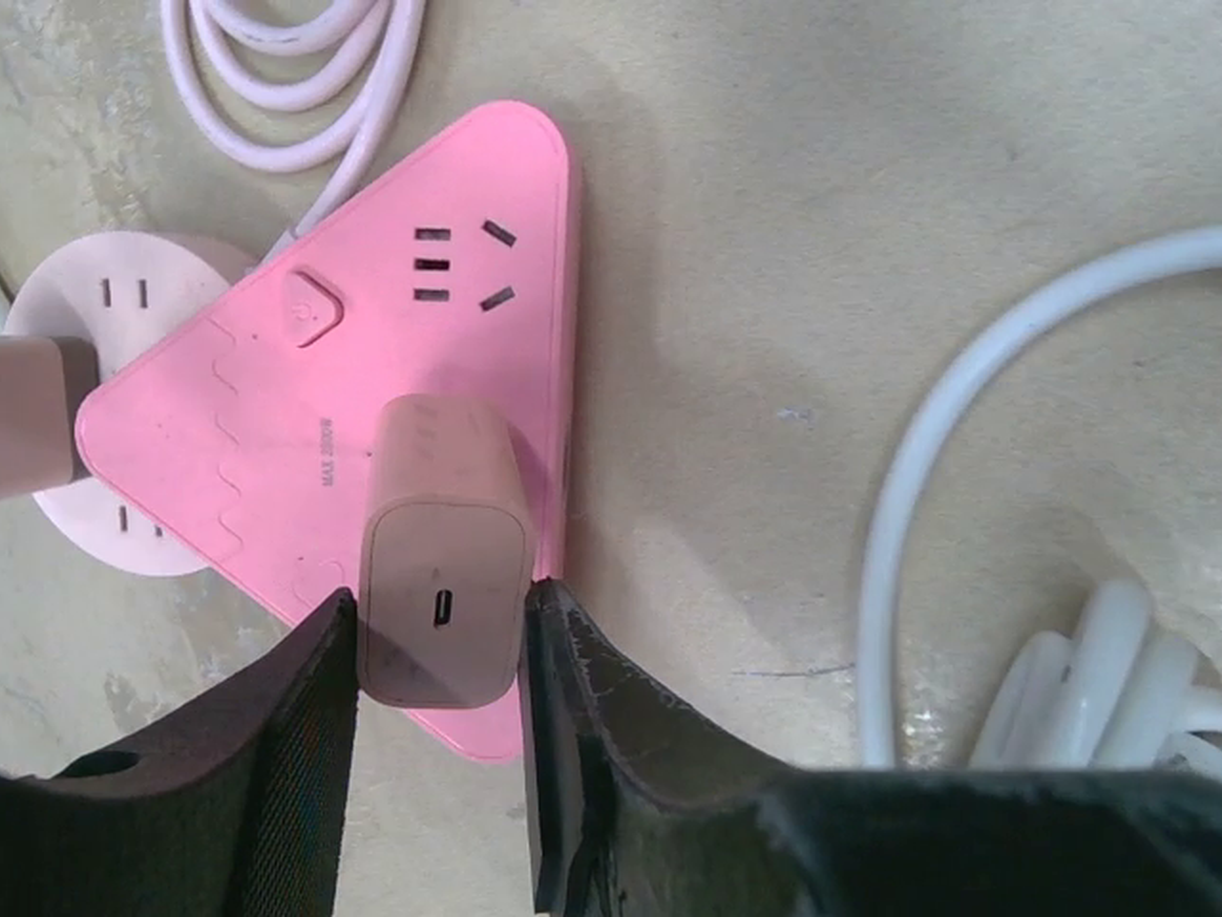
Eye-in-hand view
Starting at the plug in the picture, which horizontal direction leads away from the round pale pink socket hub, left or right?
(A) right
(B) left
A
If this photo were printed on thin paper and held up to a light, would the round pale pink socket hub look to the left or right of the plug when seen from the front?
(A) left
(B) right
A
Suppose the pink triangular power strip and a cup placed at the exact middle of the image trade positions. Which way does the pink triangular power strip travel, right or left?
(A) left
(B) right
B
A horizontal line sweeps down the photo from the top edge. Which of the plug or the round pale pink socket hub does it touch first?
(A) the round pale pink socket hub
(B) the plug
A
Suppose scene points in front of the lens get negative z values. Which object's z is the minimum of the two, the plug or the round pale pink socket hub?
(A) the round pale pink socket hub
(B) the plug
A
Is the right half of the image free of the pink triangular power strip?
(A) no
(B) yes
B
